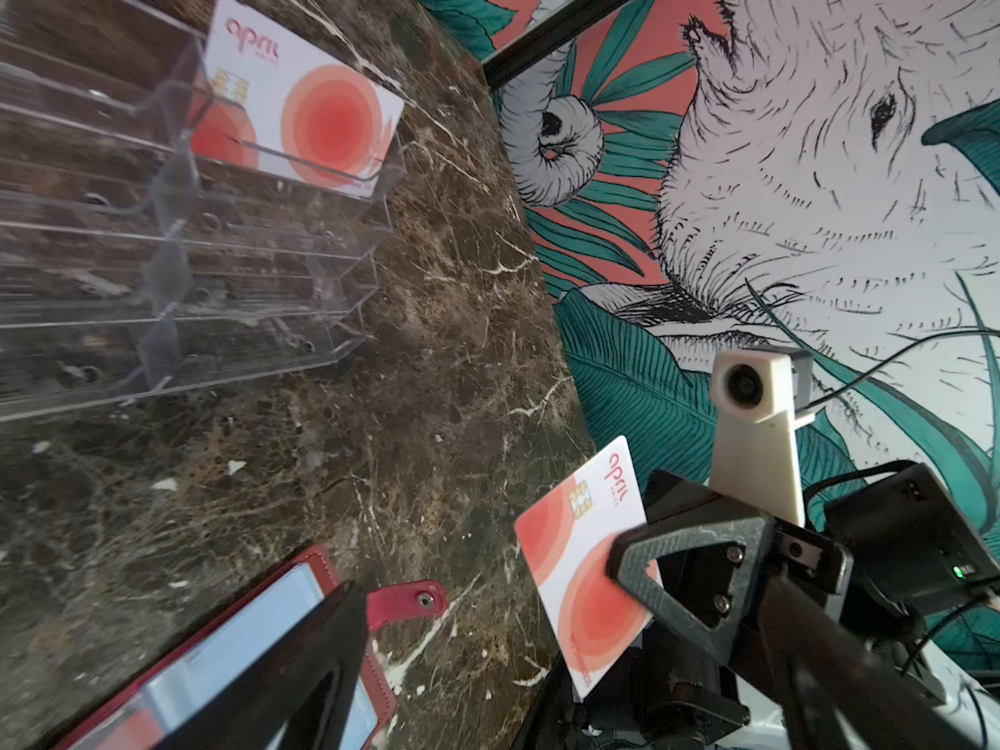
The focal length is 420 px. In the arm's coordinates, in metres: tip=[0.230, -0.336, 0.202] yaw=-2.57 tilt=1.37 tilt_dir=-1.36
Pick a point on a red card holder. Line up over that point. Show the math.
Red card holder: pixel (411, 600)
Going straight down, the gripper lands at: (137, 665)
Error right in the picture ≈ 0.105 m
Error up in the picture ≈ 0.037 m
Picture right, in the arm's axes = (cos(yaw), sin(yaw)) = (cos(-2.57), sin(-2.57)) = (-0.841, -0.541)
Picture up, in the arm's axes = (-sin(yaw), cos(yaw)) = (0.541, -0.841)
Move = error right × picture right + error up × picture up = 0.105 × (-0.841, -0.541) + 0.037 × (0.541, -0.841) = (-0.068, -0.088) m
Target = tip + move = (0.230, -0.336) + (-0.068, -0.088) = (0.162, -0.424) m
Distance to move = √((-0.068)² + (-0.088)²) = 0.111 m
Lined up already (within 0.02 m)? 0.111 ≥ 0.02, so no
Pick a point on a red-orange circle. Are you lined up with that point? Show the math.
Red-orange circle: pixel (332, 136)
Going straight down, the gripper lands at: (137, 665)
Error right in the picture ≈ -0.063 m, after correcting for the viewing angle (in raw pixels, the point is right of the landing spot)
Error up in the picture ≈ 0.195 m
Picture right, in the arm's axes = (cos(yaw), sin(yaw)) = (cos(-2.57), sin(-2.57)) = (-0.841, -0.541)
Picture up, in the arm's axes = (-sin(yaw), cos(yaw)) = (0.541, -0.841)
Move = error right × picture right + error up × picture up = -0.063 × (-0.841, -0.541) + 0.195 × (0.541, -0.841) = (0.158, -0.130) m
Target = tip + move = (0.230, -0.336) + (0.158, -0.130) = (0.388, -0.466) m
Distance to move = √(0.158² + (-0.130)²) = 0.205 m
Lined up (within 0.02 m)? 0.205 ≥ 0.02, so no
